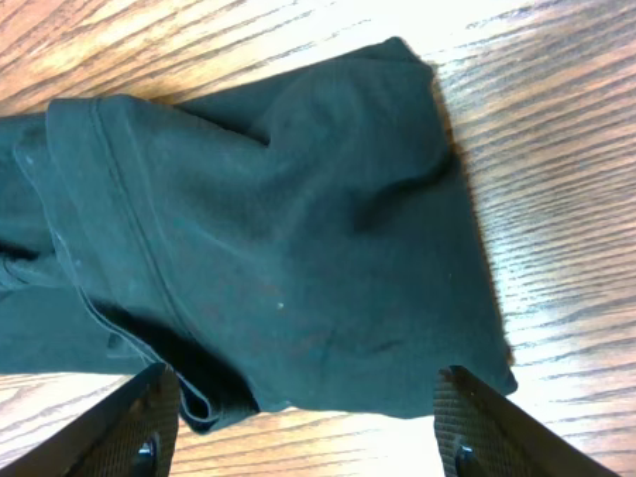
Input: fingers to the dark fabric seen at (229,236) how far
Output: My estimate: 3.4 inches.
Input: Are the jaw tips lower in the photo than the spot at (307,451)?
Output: No.
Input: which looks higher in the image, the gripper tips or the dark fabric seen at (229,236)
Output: The dark fabric seen at (229,236) is higher in the image.
